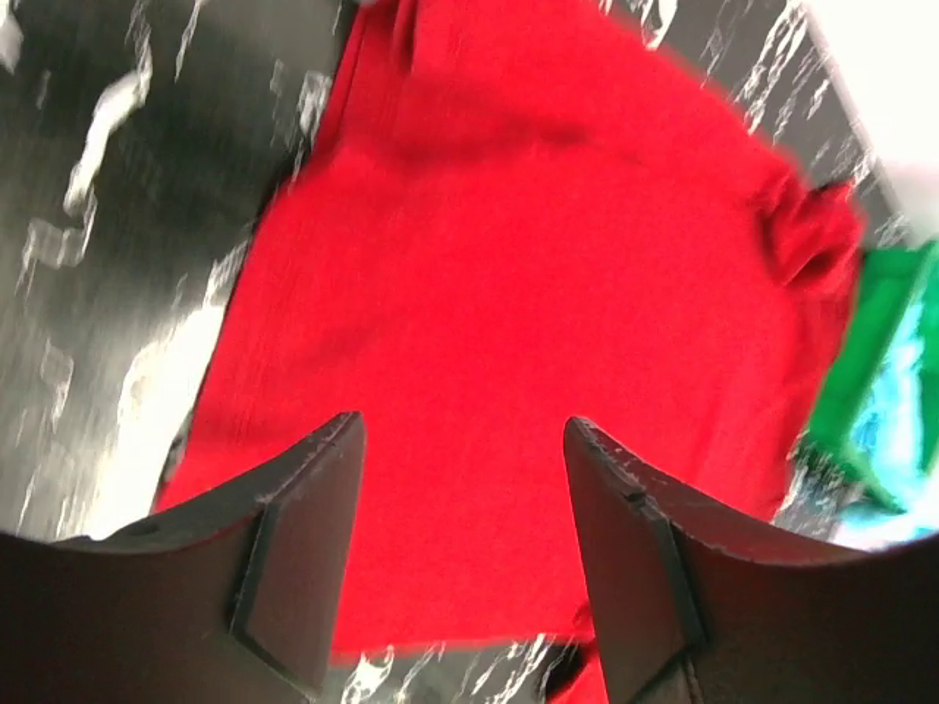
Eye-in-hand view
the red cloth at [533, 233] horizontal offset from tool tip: Right 1.5 inches
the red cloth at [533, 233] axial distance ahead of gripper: 7.7 inches
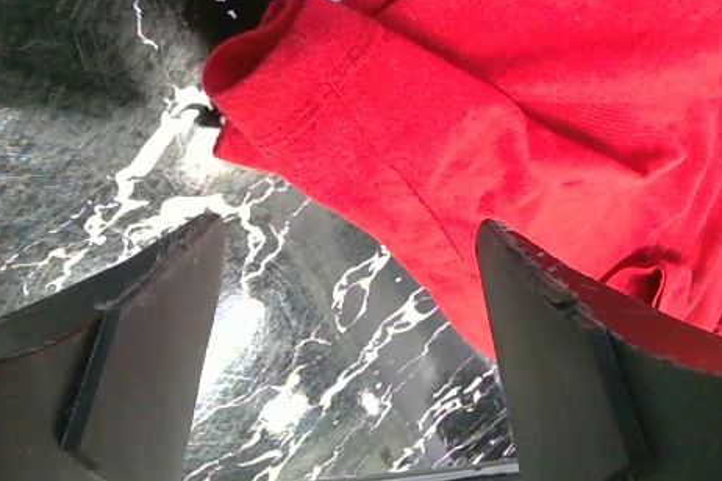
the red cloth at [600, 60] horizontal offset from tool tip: Right 3.4 inches
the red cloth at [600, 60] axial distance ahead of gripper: 3.1 inches
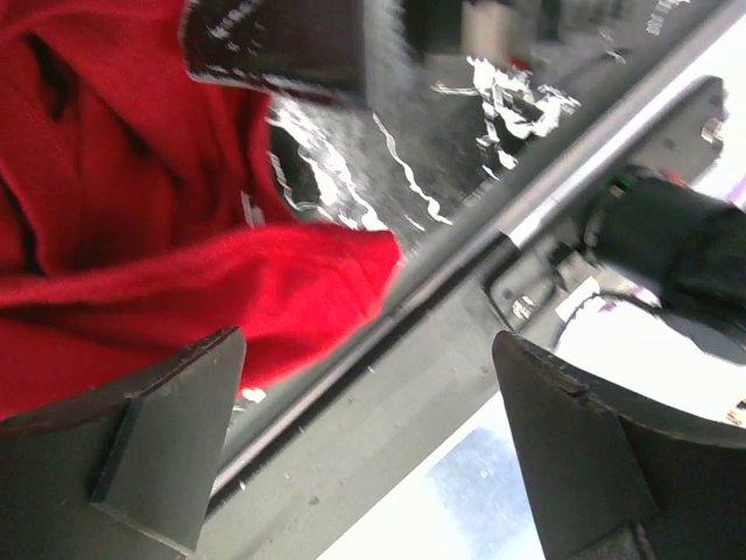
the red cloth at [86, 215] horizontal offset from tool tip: Left 3.8 inches
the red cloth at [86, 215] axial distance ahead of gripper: 1.4 inches
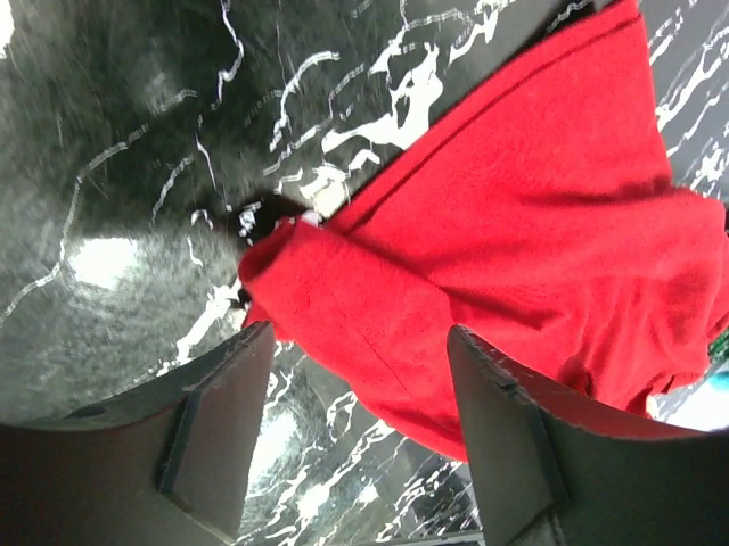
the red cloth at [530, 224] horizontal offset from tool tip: Right 3.4 inches
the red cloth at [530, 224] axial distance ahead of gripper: 3.5 inches
